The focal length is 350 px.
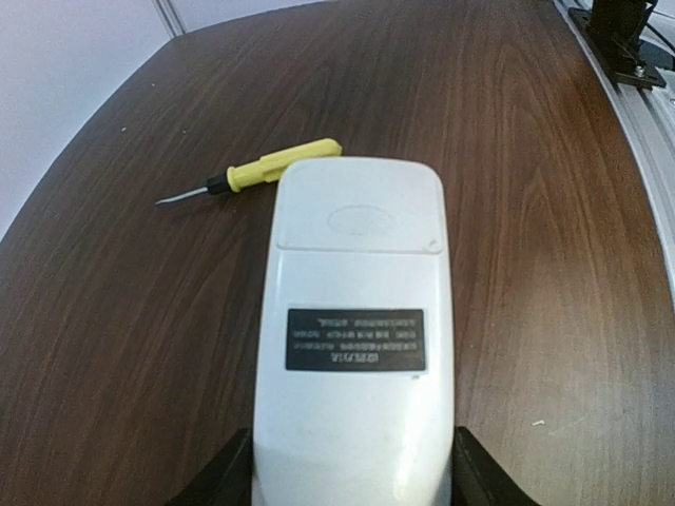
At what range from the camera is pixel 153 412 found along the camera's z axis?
0.172m

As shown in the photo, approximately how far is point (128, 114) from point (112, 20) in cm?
29.0

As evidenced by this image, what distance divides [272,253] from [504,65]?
0.309m

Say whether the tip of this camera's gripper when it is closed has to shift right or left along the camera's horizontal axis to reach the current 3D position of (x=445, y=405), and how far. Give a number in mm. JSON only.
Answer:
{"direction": "right", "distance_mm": 25}

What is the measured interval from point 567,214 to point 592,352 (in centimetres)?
8.6

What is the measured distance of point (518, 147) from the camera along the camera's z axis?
0.221 meters

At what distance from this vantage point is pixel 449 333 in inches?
3.62

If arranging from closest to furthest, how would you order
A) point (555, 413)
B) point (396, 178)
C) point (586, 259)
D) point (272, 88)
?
point (396, 178), point (555, 413), point (586, 259), point (272, 88)

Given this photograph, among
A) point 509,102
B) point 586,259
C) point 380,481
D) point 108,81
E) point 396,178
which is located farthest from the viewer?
point 108,81

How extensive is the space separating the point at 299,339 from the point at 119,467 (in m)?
0.171

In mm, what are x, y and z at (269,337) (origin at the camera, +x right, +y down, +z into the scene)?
(-20, 20, 92)

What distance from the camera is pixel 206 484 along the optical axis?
0.203ft

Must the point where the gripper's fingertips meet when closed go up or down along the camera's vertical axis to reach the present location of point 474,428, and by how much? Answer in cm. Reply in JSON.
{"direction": "down", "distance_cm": 2.1}

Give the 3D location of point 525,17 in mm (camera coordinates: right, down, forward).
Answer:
(230, -315, 340)

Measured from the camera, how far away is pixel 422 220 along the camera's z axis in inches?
4.03

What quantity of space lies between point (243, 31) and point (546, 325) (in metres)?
0.576

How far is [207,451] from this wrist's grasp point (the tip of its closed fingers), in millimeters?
106

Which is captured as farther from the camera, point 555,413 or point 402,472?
point 555,413

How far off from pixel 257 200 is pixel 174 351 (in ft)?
0.380

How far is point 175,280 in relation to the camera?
0.219 meters

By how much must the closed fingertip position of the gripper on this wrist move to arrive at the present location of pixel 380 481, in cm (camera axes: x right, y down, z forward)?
(0.7, 0.1, -1.7)

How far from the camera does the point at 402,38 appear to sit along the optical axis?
1.113 ft

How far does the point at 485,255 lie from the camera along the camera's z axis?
184mm

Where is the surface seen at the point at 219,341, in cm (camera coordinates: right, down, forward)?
(-7.1, 4.4, 18.9)

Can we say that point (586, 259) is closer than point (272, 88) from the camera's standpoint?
Yes

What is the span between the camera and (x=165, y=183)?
28.1 centimetres
